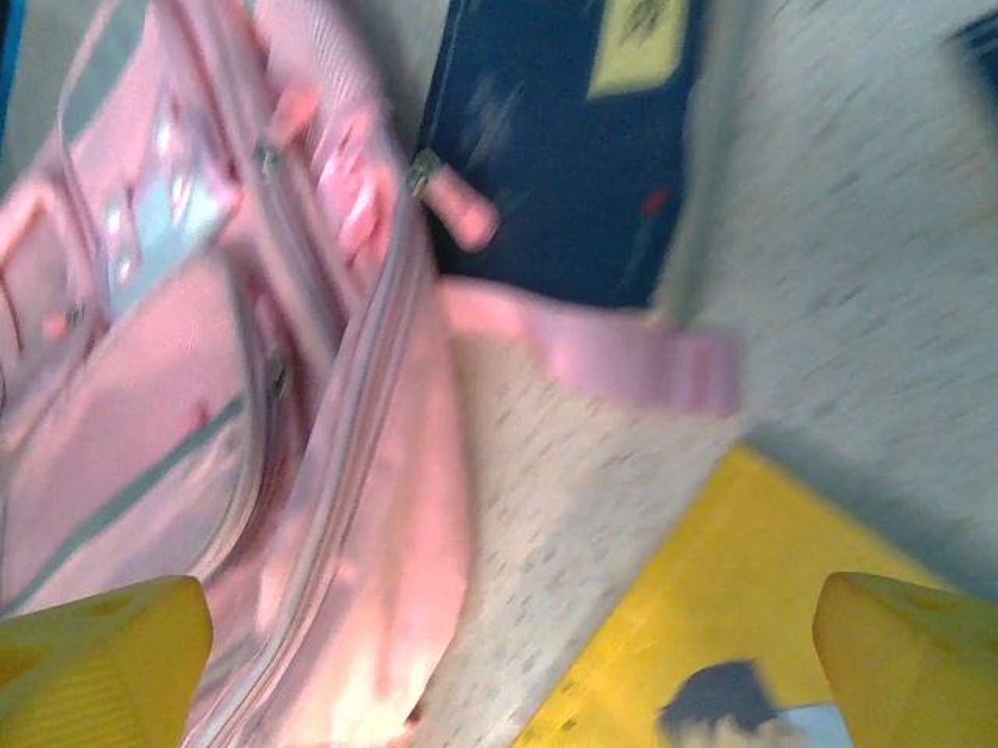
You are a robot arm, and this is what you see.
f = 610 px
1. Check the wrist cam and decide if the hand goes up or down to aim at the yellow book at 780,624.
down
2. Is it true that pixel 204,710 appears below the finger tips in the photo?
yes
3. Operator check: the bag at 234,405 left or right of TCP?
left
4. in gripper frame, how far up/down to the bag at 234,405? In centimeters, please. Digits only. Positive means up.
-3.5
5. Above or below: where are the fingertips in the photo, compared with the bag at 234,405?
below
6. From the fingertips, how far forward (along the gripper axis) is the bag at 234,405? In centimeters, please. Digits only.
12.8
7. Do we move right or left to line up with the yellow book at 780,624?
right
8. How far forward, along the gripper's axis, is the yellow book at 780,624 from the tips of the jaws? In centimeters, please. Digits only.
4.7
